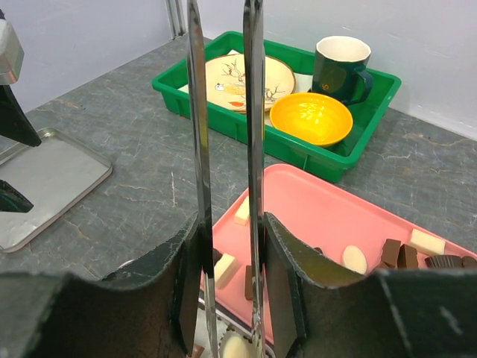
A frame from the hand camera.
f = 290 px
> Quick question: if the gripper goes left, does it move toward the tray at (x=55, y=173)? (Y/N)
Y
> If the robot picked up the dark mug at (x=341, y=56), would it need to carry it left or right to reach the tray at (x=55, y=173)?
left
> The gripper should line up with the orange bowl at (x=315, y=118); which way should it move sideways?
right
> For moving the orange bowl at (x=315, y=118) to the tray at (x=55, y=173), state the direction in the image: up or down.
down
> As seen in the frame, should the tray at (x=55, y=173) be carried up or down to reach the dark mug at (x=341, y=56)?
up
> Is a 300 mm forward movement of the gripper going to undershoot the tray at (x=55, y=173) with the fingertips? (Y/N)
N
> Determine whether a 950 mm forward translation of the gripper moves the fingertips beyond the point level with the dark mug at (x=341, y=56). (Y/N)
Y
